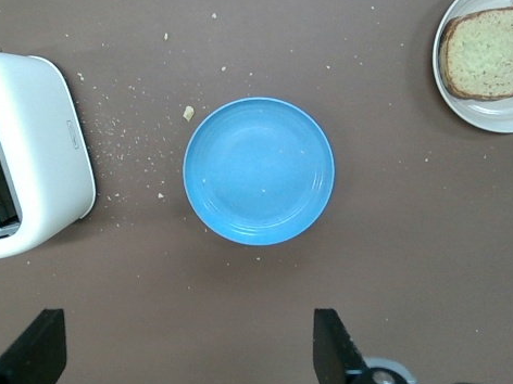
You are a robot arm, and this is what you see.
<question>how far left or right do the fingers have to go to be in line with the toaster at (30, 142)
(in inches) Round it. Digits only. Count right as positive.</question>
<answer>-7</answer>
<question>how far do I still have to push forward to be even with the toaster at (30, 142)
(in inches) Round it. Digits only.</question>
<answer>11</answer>
<question>Homework: in the wrist camera image, how far above or below the gripper axis is the toaster at (30, 142), in inches? Round it. Digits only. Use signs: + is up.</question>
<answer>2</answer>
